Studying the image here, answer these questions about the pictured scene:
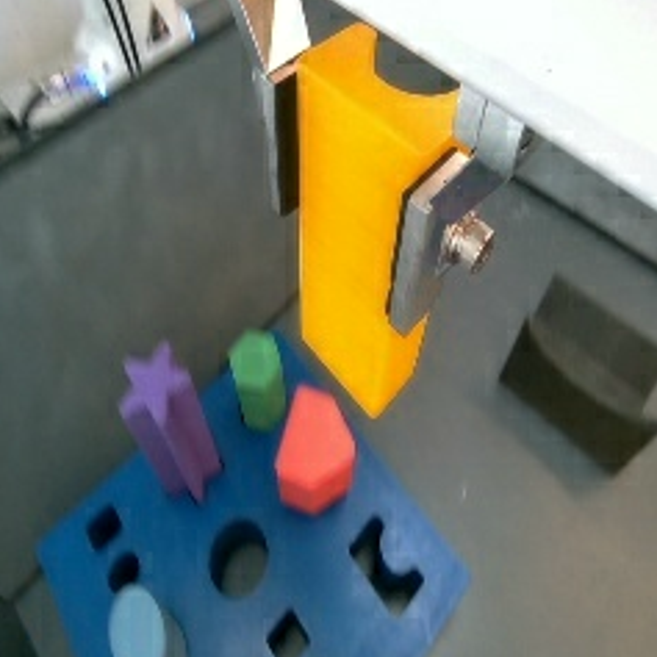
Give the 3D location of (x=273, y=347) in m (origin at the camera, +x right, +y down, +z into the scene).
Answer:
(-0.043, 0.011, 0.338)

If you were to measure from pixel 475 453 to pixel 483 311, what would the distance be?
132mm

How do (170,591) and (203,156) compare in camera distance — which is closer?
(170,591)

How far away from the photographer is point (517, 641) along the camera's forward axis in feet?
1.104

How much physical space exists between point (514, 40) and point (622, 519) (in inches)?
16.45

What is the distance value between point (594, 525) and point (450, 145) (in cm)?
36.7

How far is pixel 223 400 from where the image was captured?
374mm

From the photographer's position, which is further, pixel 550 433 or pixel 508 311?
pixel 508 311

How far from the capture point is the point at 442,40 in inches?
3.03

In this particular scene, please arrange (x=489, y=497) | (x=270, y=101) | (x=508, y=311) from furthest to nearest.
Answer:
(x=508, y=311) → (x=489, y=497) → (x=270, y=101)

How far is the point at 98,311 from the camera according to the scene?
0.373 m

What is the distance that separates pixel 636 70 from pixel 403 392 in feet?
1.258

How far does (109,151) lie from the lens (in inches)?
14.88

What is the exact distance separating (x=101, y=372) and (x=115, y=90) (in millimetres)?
189

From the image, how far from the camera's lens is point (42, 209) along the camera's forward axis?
1.147 ft

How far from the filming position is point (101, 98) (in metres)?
0.376

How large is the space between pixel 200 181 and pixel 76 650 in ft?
1.006

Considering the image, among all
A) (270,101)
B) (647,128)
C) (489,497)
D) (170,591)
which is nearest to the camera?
(647,128)

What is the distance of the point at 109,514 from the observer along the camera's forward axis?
1.106 feet

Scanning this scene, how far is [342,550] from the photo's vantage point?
0.318 m

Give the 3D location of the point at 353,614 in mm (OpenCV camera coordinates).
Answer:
(17, 149, 299)

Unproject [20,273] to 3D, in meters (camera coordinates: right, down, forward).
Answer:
(-0.247, -0.033, 0.341)
